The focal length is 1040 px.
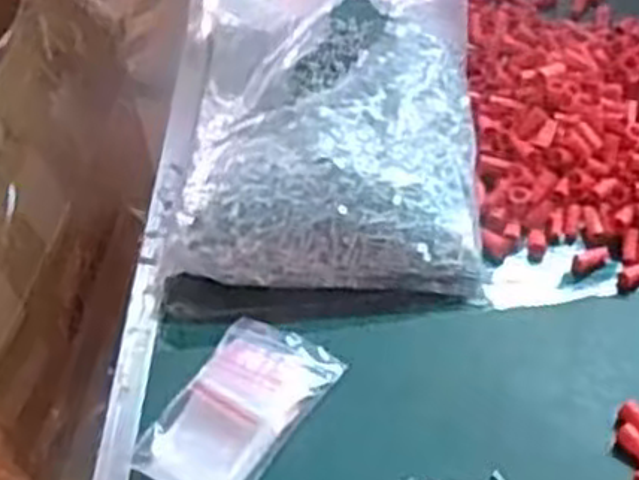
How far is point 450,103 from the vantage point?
0.698 metres

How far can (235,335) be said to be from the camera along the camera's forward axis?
634 mm

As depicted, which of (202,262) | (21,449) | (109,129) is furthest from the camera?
(109,129)

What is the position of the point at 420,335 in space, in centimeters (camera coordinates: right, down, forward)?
(6.1, 5.8, 62.5)

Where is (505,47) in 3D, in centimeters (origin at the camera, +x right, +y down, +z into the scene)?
(13.4, -13.8, 74.1)

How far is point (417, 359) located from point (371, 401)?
0.132 feet

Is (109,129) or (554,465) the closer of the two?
(554,465)

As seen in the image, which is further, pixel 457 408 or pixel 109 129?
pixel 109 129

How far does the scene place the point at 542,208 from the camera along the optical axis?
0.668 meters

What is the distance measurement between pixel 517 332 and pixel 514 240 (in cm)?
7.0

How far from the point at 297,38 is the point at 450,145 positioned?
4.95 inches

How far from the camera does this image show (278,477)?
1.862ft

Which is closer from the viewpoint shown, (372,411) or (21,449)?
(372,411)

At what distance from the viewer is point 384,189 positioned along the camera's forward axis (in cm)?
64.1

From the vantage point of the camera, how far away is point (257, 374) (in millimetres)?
609

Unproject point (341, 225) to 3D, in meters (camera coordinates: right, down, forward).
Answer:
(0.013, -0.009, 0.636)

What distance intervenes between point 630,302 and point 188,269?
0.273m

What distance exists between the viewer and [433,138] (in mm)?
676

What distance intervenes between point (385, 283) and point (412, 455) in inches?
4.51

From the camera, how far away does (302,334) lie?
63.1 cm

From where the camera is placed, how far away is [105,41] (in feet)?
4.926

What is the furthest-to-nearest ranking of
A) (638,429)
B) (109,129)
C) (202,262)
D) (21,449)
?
1. (109,129)
2. (21,449)
3. (202,262)
4. (638,429)

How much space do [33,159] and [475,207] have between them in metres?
0.802
